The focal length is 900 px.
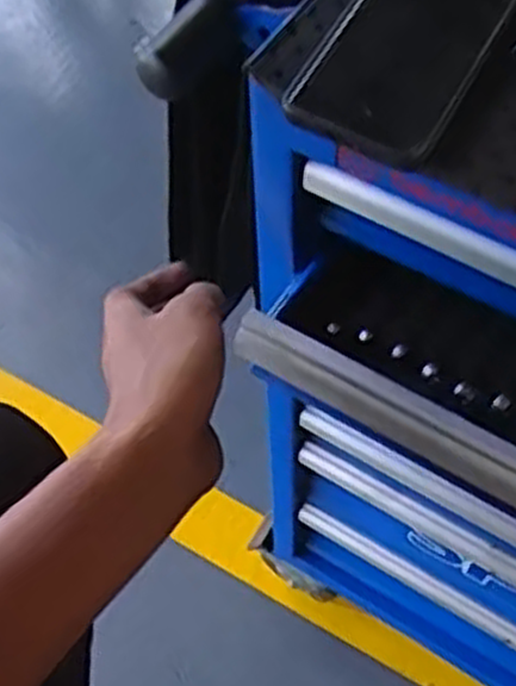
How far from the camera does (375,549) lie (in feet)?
3.276

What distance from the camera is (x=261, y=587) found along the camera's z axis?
132.0 centimetres

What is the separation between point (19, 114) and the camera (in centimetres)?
199.9

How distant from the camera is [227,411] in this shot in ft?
4.441

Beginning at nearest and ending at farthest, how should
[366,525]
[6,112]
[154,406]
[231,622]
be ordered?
[154,406] < [366,525] < [231,622] < [6,112]

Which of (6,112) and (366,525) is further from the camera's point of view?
(6,112)

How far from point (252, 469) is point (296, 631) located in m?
0.258

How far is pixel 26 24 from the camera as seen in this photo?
2.199 metres

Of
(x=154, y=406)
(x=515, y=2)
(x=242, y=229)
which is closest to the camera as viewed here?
(x=154, y=406)

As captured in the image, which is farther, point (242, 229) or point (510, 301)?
point (242, 229)

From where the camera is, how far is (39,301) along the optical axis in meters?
1.732

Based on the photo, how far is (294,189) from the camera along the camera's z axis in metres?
0.567

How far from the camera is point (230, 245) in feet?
2.500

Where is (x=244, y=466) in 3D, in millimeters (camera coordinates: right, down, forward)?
(-21, 195, 1424)

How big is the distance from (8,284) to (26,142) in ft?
1.207

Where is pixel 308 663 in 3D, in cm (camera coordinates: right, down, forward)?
(7.2, 46.4, 129.6)

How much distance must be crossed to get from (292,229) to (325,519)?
0.500 metres

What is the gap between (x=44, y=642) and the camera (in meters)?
0.389

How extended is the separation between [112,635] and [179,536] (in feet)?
0.548

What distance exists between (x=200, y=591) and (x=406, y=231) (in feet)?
2.956

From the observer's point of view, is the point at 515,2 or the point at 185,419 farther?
the point at 515,2

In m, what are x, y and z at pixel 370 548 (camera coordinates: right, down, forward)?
(0.124, 0.229, 1.004)

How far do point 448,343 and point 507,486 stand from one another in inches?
4.02
